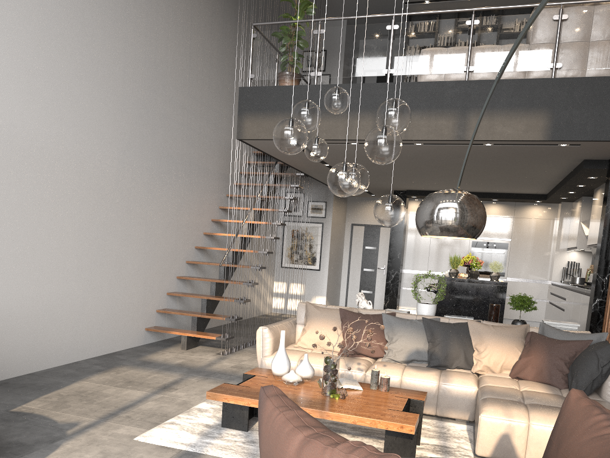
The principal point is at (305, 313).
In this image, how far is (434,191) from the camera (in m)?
9.71

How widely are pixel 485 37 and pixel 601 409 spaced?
474 centimetres

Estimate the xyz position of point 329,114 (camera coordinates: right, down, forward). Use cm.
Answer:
(28, -225, 588)

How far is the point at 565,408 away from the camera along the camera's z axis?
2.13m

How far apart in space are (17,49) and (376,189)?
22.4 ft

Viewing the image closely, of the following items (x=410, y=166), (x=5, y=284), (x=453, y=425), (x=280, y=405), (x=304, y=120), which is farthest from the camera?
(x=410, y=166)

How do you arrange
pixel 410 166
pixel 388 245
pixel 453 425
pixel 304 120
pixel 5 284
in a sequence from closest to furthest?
pixel 304 120, pixel 453 425, pixel 5 284, pixel 410 166, pixel 388 245

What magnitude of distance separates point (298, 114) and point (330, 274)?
7.42 meters

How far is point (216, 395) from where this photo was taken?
3.65 meters

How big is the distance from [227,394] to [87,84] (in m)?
3.89

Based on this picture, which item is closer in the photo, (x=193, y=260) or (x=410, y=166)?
(x=410, y=166)

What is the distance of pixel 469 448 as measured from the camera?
3900 mm

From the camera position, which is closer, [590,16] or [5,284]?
[5,284]

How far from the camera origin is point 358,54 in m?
5.79

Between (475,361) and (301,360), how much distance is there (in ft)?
5.32

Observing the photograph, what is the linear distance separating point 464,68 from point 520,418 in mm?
3795

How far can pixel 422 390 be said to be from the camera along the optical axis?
179 inches

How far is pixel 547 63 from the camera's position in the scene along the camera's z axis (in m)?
5.23

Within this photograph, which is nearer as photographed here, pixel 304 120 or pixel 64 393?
pixel 304 120

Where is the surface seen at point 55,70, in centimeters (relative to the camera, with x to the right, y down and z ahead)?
(-241, -235, 505)

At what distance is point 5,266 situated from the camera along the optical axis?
473 cm

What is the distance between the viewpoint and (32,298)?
5.07m

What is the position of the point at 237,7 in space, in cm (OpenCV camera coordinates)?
(-109, -492, 838)
